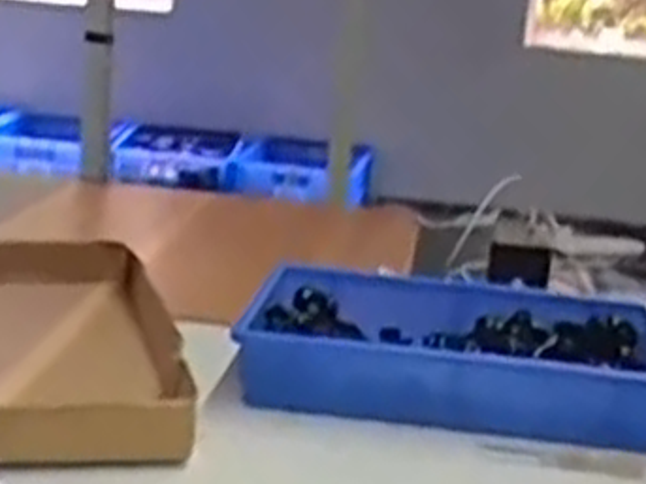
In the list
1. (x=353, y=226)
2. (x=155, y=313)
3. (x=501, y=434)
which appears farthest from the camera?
(x=353, y=226)

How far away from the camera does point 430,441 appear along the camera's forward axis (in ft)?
3.620

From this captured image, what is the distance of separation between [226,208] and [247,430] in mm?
979

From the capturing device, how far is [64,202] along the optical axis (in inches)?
80.94

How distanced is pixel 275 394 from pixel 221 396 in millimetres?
50

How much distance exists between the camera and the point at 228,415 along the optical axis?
1.127 m

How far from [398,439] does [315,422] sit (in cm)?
7.9

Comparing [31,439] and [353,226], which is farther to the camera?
[353,226]

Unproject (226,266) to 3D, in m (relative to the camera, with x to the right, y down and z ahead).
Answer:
(-0.160, 0.041, 2.092)

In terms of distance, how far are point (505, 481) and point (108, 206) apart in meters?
1.128

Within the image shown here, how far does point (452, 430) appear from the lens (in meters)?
1.161

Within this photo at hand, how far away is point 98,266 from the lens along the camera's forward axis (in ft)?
4.645

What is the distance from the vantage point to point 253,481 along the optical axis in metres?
1.051

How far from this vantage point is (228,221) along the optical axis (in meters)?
2.065

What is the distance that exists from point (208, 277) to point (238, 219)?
0.116 metres

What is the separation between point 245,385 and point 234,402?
20 mm

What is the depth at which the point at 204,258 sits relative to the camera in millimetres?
2099

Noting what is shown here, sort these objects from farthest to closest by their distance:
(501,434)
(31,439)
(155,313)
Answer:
(155,313) → (501,434) → (31,439)

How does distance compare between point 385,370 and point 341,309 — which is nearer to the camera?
point 385,370

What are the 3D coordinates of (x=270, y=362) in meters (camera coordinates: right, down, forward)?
(-0.049, 0.112, 1.160)

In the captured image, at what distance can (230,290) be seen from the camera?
6.894 feet

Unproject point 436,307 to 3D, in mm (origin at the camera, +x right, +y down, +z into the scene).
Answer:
(125, 73, 1386)

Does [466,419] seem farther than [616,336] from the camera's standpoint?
No
